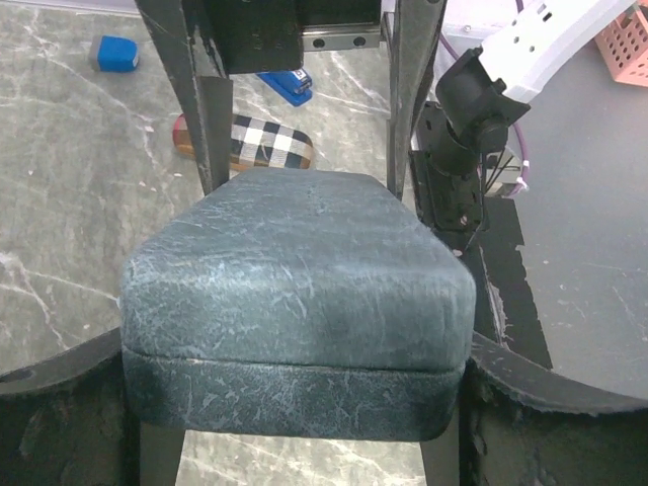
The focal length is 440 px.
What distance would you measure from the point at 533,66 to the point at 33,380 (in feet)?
1.450

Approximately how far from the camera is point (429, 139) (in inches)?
21.99

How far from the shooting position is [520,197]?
22.00 inches

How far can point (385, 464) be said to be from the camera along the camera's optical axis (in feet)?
1.296

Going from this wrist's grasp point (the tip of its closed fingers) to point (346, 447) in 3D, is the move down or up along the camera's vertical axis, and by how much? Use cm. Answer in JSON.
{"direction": "down", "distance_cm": 16.8}

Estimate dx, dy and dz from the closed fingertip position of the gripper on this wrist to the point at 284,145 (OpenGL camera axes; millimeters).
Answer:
(-39, 128, -344)

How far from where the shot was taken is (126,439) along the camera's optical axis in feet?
0.289

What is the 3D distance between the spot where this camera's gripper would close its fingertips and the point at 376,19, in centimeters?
14.4

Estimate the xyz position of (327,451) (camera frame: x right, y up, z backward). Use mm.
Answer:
(3, -188, -393)

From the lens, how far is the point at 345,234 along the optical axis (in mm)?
98

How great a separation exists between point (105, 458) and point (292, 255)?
0.167ft

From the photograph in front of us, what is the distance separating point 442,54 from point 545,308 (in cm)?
40.5

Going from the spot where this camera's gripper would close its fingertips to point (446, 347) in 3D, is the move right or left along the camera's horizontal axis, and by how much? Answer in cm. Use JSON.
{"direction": "right", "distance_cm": 2.8}

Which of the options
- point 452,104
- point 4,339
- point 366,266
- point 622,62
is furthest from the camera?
point 622,62

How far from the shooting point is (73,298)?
41.8cm

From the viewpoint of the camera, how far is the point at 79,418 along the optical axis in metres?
0.071

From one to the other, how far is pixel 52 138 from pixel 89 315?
22.2 centimetres

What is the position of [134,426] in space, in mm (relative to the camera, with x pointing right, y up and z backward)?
(-39, -38, -90)

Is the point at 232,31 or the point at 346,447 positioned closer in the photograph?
the point at 232,31

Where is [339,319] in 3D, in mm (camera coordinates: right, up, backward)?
(3, -13, -76)

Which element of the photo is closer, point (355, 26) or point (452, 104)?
point (355, 26)

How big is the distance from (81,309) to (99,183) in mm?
144

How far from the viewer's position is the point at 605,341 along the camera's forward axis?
1.592 ft

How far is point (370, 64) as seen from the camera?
24.92 inches

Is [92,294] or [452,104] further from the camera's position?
[452,104]

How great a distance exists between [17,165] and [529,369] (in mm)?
549

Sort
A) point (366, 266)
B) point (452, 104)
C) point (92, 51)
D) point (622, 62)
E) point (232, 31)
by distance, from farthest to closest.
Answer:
1. point (622, 62)
2. point (92, 51)
3. point (452, 104)
4. point (232, 31)
5. point (366, 266)
